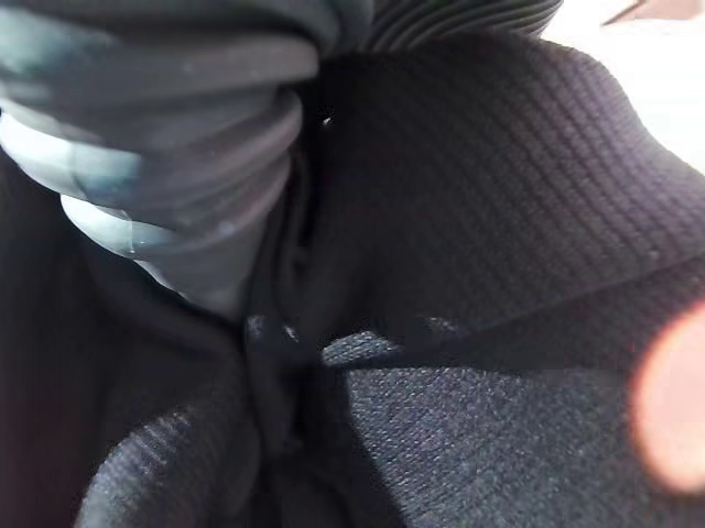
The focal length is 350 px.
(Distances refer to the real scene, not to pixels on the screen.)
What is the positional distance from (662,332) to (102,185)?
10.5 cm

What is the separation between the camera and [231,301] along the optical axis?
0.211 feet

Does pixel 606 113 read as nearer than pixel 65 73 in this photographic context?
No

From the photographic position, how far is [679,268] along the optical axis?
6.7cm

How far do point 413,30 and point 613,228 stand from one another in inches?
2.18

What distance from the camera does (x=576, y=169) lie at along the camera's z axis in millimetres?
70

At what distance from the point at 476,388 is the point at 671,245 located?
0.157ft

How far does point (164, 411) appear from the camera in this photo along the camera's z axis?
0.057 m

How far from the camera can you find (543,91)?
57 mm

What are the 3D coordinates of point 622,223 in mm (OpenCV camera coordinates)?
(57, -12, 69)

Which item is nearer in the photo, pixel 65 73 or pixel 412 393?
pixel 65 73

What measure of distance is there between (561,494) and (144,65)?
91mm

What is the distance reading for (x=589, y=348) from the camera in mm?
66

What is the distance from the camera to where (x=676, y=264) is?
67mm

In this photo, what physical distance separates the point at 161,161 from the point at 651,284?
9.2 centimetres

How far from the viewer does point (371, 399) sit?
75 millimetres

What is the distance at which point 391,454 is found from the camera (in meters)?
0.071

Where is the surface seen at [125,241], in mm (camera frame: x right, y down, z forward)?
(-39, -7, 64)

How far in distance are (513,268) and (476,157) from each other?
21 mm

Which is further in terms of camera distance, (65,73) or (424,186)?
(424,186)

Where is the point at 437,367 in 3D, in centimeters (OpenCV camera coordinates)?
(2.0, 1.7, 6.8)
